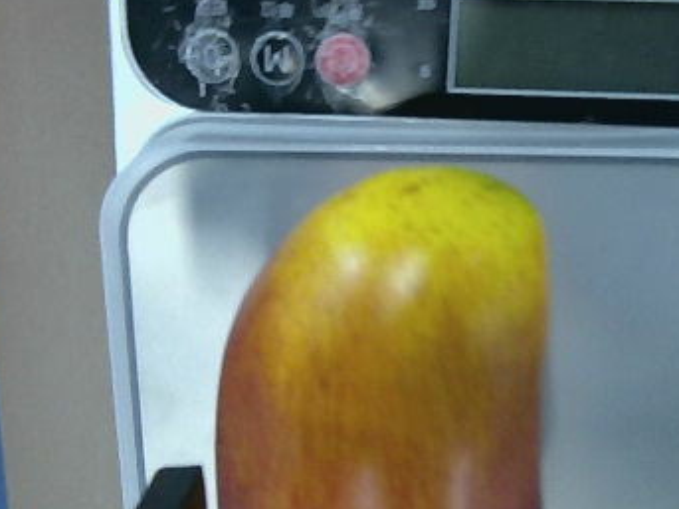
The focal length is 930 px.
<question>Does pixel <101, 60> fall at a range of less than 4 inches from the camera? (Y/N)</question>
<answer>N</answer>
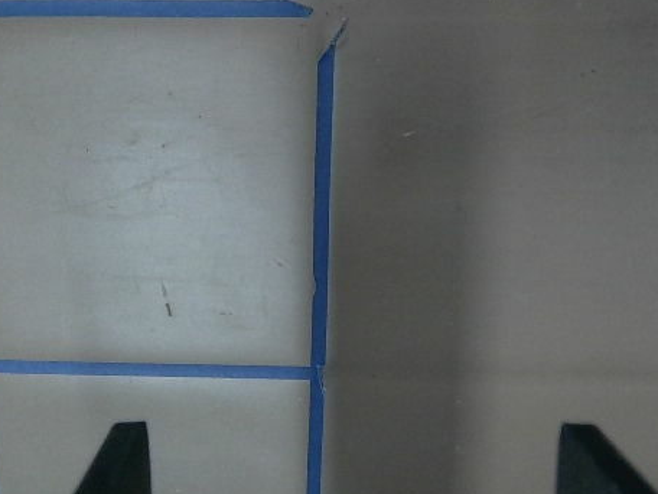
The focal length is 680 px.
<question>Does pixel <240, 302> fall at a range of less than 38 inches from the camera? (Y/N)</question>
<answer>Y</answer>
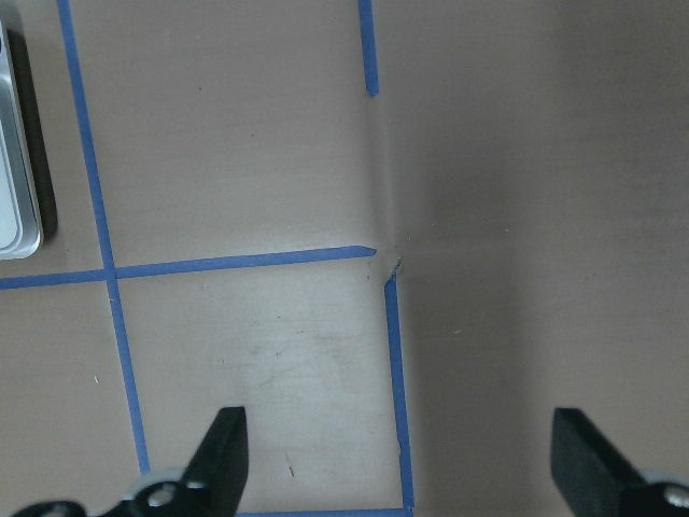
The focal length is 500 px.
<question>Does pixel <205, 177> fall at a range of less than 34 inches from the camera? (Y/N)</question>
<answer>Y</answer>
